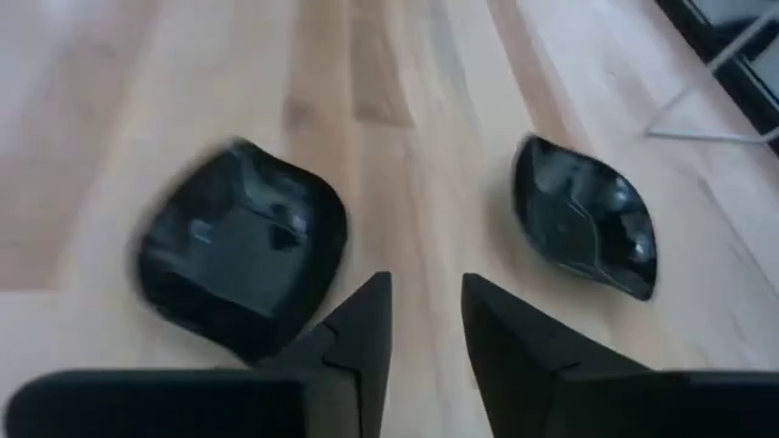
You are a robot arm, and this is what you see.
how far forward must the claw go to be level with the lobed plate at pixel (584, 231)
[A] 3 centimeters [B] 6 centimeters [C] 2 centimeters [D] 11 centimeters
[D]
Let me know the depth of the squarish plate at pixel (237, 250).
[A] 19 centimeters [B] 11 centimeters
[A]
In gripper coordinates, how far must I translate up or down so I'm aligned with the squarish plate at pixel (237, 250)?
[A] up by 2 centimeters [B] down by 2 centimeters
[B]
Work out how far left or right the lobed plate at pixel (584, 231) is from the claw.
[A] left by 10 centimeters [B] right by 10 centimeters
[B]
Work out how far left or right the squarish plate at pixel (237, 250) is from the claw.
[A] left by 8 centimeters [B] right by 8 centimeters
[A]
